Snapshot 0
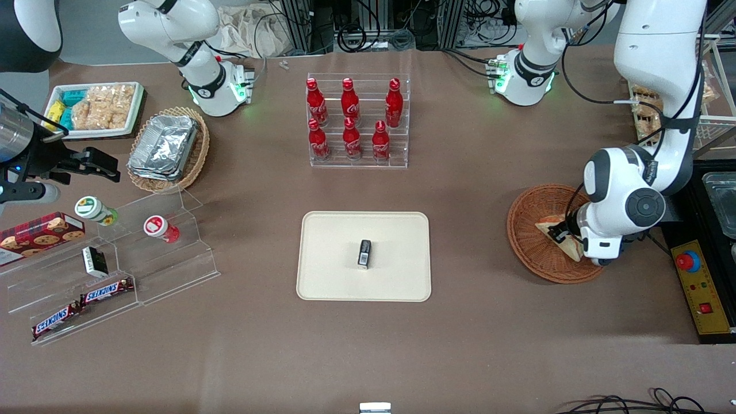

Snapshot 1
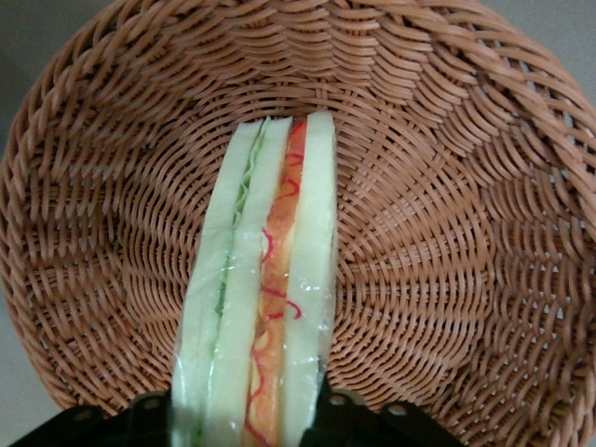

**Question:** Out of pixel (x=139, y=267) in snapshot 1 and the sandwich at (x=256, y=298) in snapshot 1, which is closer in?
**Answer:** The sandwich at (x=256, y=298) in snapshot 1.

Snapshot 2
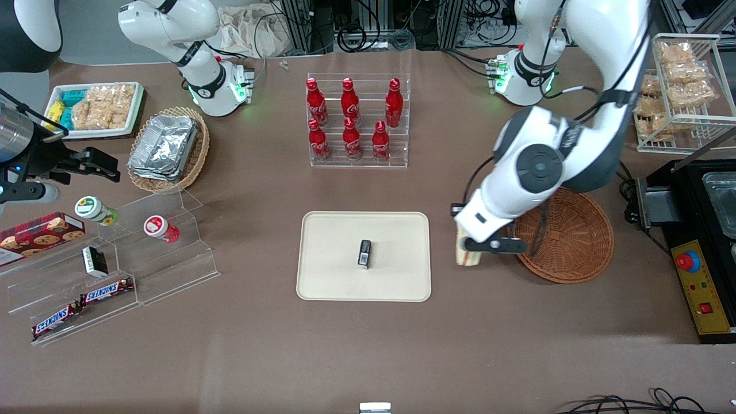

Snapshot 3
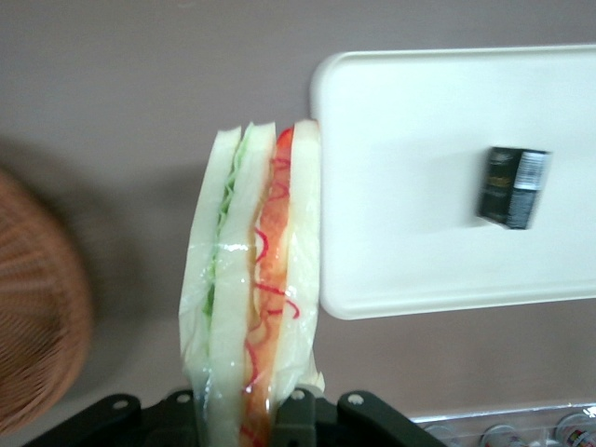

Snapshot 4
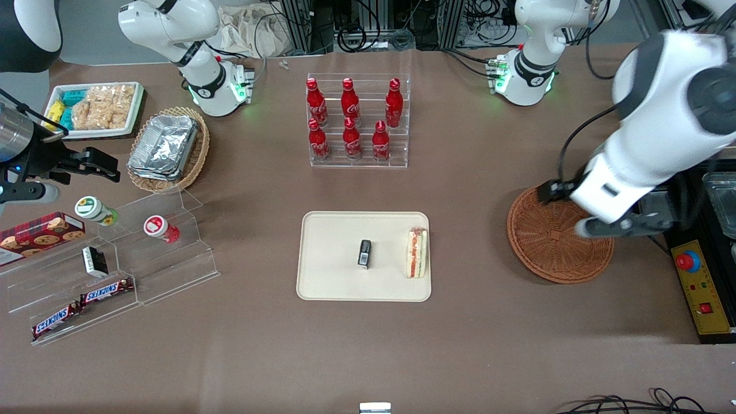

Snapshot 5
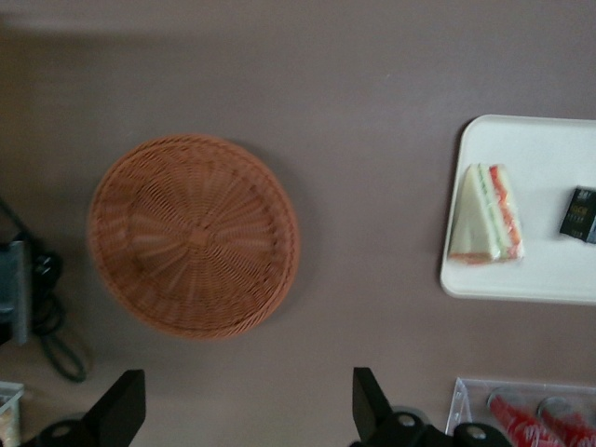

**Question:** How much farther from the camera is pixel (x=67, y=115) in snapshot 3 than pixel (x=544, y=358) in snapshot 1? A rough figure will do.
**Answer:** 158 mm.

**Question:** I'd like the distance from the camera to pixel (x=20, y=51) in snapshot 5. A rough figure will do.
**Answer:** Around 492 mm.

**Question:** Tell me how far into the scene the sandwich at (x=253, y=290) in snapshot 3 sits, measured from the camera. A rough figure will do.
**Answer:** Around 118 mm.

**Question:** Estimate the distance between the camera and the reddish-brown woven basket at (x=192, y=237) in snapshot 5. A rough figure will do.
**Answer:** Around 538 mm.

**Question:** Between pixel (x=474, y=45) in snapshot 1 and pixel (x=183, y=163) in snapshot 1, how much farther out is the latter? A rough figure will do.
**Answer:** Around 63 mm.

